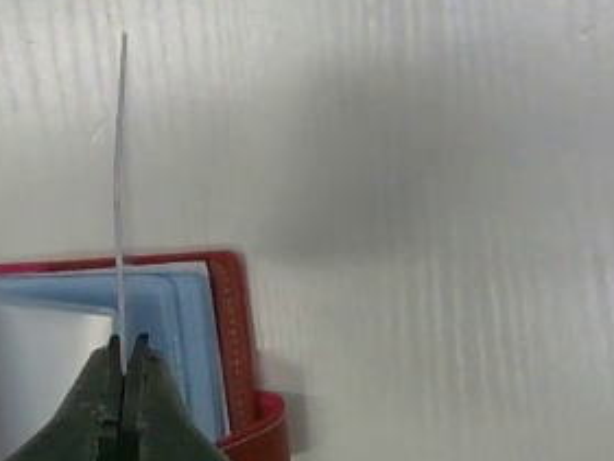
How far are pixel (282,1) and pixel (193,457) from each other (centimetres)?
Best guess: 15.5 centimetres.
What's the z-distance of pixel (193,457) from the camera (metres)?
Estimated at 0.094 metres.
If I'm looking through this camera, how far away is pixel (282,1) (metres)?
Estimated at 0.224 metres.
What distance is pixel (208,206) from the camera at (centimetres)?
Around 23.8 centimetres.
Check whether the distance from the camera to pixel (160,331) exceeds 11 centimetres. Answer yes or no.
Yes.
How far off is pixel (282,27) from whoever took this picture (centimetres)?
It's 22.6 centimetres away.
